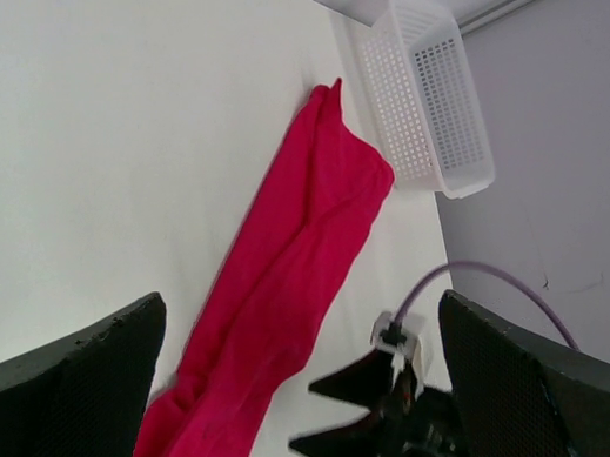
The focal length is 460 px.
Depth to the spot at pixel (262,410), please. Answer: About 0.51 m.
How far apart, point to point, are the spot at pixel (551,403) and the spot at pixel (477,364)? Answer: About 0.03 m.
What's the distance to the spot at pixel (591,329) from the camera position? Answer: About 0.82 m.
Assess if the spot at pixel (537,217) is at a larger distance from the camera than the spot at pixel (551,403). True or false? Answer: True.
the depth at the spot at pixel (477,364)? Answer: About 0.11 m.
If I'm looking through this camera, how far away is the spot at pixel (309,328)? Answer: About 0.58 m.
Say the depth of the spot at pixel (440,375). Answer: About 0.82 m.
I'd like to know the distance between the spot at pixel (309,328) and the spot at pixel (262,410). Answer: About 0.12 m.
